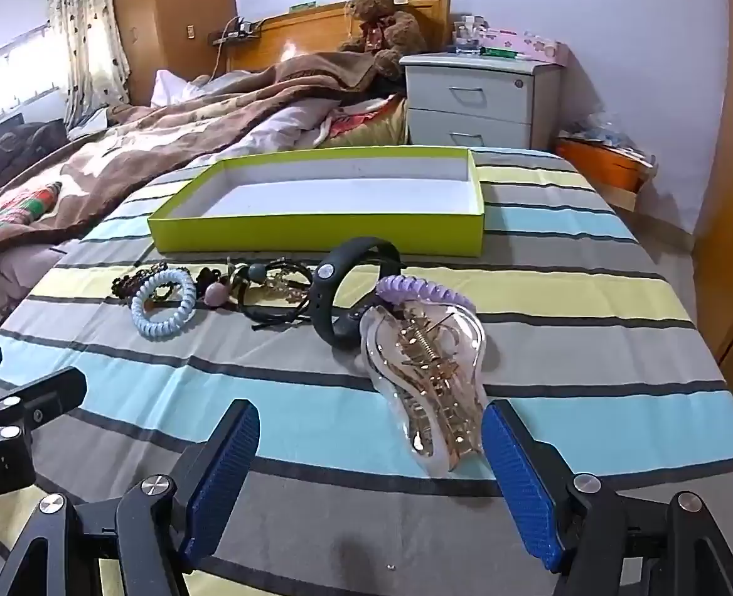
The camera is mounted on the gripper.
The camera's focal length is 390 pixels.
Operator: Tell me the distance between the spot at pixel (497, 593) and the spot at pixel (435, 564). Give it in cm.
Robot: 2.6
Operator: Determine whether the spot at pixel (533, 44) is located at a distance greater than 50 centimeters from the camera.
Robot: Yes
Operator: Checking: how far is the spot at pixel (435, 564) from my camera right now? Give it in cm.
Robot: 11.5
Operator: Where along the depth axis is the spot at pixel (497, 593), counting from the camera? Give it in cm.
Robot: 10.2
